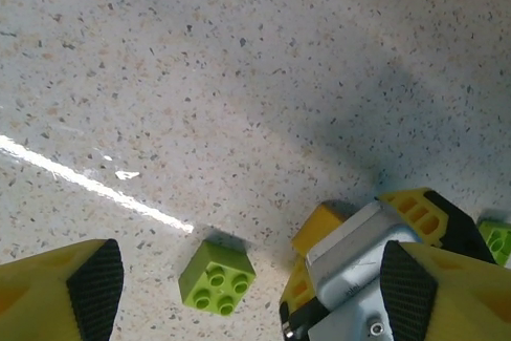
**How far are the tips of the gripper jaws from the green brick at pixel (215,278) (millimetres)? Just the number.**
145

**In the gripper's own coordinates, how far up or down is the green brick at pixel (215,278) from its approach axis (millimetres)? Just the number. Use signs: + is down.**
111

